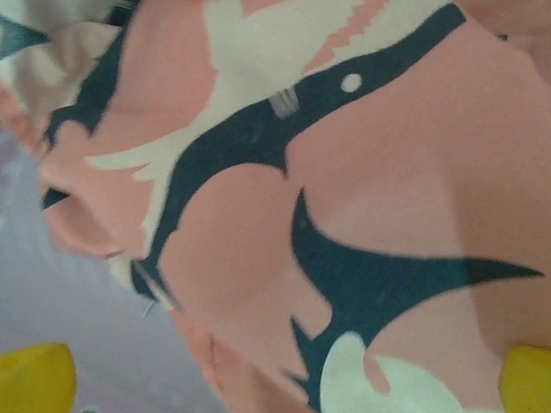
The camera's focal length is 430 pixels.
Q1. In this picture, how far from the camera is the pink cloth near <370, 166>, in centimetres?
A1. Approx. 10.0 cm

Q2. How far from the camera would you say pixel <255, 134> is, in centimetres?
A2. Approx. 12.1 cm

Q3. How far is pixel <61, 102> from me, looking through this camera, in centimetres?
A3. Approx. 20.9 cm

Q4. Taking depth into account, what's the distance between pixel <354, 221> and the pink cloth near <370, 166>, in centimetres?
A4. Approx. 1.4 cm

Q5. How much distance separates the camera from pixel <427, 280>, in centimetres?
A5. Approx. 9.6 cm

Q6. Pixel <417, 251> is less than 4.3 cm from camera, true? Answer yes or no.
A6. No

